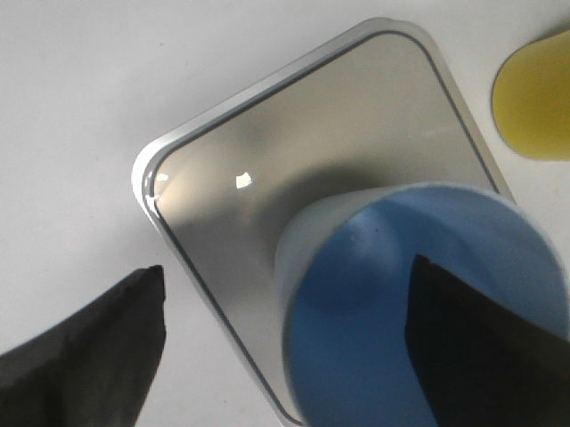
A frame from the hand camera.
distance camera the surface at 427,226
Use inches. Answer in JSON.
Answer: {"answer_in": 7}
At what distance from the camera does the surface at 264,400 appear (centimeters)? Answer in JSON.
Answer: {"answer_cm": 22}
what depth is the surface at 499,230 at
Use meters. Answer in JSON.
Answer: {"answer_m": 0.14}
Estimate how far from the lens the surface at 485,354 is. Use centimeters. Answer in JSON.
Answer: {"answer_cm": 8}
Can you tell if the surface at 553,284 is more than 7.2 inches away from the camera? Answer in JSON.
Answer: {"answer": false}
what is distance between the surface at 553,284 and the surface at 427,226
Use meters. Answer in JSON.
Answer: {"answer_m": 0.05}
